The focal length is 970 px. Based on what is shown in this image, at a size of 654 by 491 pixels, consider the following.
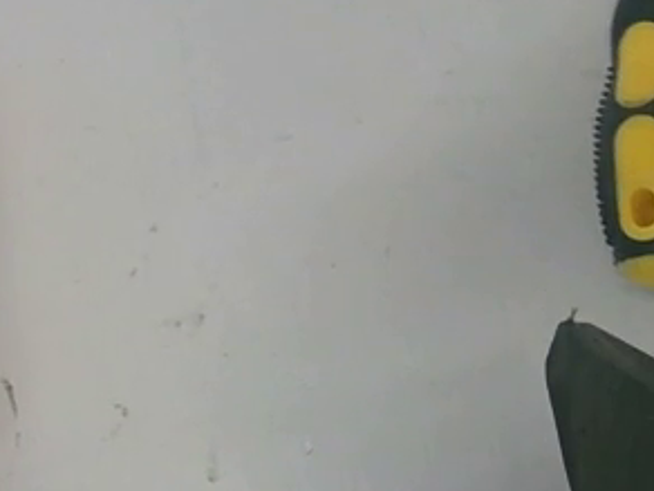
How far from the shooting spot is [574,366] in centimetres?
14.2

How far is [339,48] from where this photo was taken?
0.304 meters

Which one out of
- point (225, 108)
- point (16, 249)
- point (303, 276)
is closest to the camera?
point (303, 276)

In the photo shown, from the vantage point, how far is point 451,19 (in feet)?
0.937

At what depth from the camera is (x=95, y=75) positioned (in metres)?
0.359

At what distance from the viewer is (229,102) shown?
32.2 cm

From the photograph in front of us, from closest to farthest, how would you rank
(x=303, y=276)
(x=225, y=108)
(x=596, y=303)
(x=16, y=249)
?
(x=596, y=303) → (x=303, y=276) → (x=225, y=108) → (x=16, y=249)

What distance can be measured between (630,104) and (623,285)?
4.7 centimetres

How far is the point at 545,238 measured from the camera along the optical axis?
10.11 inches

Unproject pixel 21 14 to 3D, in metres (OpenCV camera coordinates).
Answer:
(-0.126, -0.095, 0.391)

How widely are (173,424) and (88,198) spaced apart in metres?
0.093

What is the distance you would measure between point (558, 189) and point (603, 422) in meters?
0.137

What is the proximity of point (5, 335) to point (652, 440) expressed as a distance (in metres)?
0.287

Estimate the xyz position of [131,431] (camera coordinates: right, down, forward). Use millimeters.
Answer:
(-64, 60, 313)

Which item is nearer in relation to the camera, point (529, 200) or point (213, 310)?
point (529, 200)

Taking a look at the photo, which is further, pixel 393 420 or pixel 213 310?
pixel 213 310

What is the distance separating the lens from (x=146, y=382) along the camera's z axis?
31.4cm

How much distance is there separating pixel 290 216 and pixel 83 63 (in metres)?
0.121

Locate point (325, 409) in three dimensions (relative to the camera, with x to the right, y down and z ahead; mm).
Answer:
(-1, 47, 279)

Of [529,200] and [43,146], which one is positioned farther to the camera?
[43,146]

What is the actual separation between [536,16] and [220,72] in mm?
110

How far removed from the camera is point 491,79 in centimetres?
27.4

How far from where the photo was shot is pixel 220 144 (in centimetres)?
32.1
